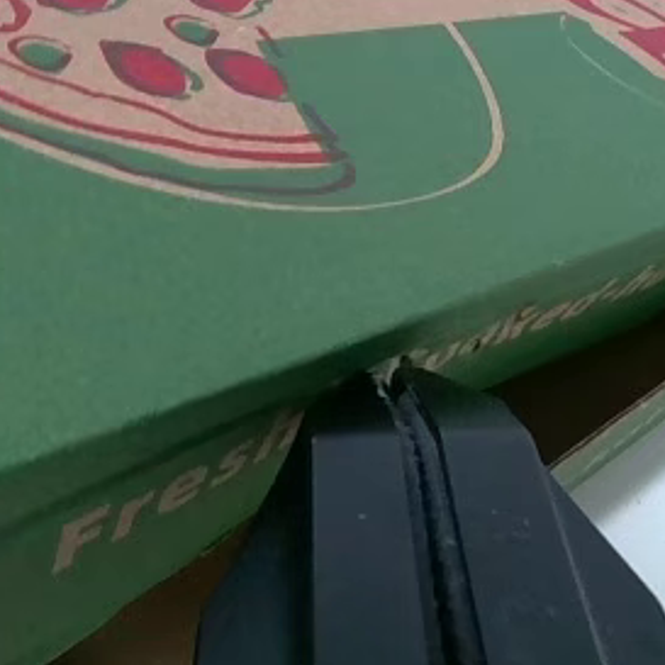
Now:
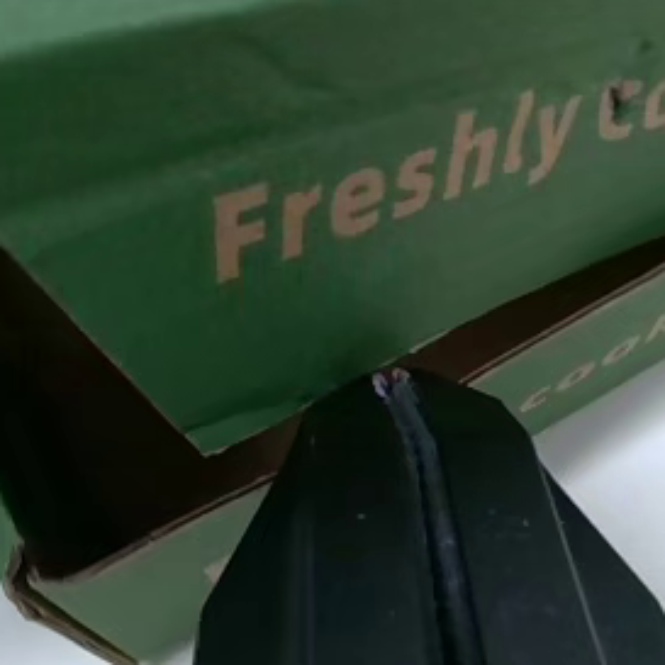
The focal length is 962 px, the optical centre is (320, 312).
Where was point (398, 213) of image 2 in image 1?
moved
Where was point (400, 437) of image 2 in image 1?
on the gripper
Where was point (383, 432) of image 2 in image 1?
on the gripper
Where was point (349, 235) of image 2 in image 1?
moved
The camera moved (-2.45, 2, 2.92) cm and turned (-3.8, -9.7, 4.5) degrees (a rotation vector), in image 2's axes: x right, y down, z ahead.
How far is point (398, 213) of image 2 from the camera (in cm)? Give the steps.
Same point in image 1: it moved, so can't triangulate
Depth by eye ≈ 8.1 cm
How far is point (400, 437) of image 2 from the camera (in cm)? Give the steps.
Same point in image 1: it moves with the camera, so can't triangulate
Depth by eye ≈ 7.9 cm
